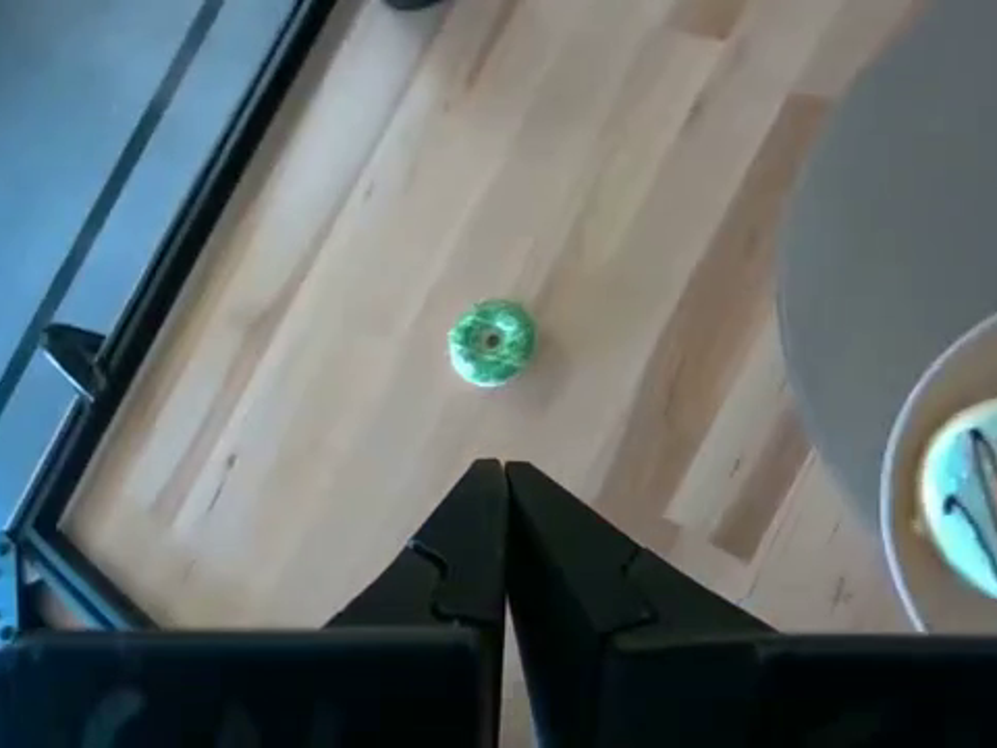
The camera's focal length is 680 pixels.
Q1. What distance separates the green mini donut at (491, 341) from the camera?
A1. ~372 millimetres.

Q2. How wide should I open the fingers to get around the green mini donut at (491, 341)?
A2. ~47 millimetres.

